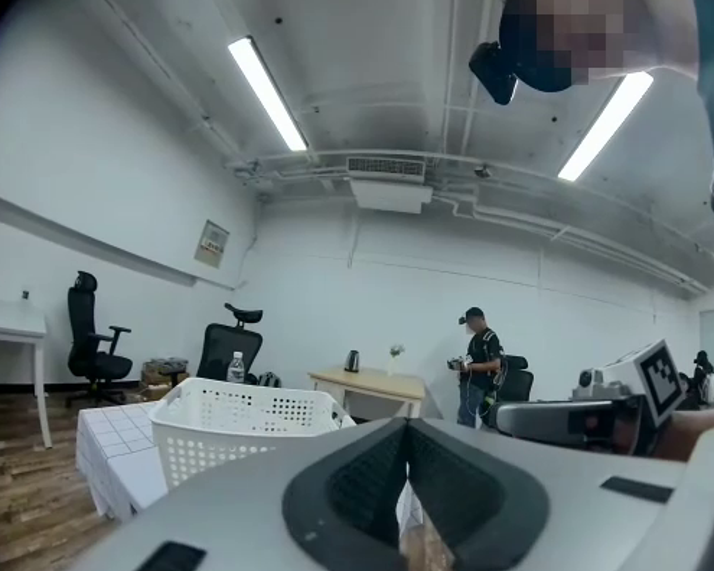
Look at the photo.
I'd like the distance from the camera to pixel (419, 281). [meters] 2.76
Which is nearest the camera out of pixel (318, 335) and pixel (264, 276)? pixel (318, 335)
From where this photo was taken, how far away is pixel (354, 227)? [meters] 3.20
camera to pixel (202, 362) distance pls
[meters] 1.59
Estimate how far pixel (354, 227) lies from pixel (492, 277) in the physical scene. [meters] 2.07
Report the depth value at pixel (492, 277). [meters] 2.52
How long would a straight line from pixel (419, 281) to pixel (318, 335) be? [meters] 1.53
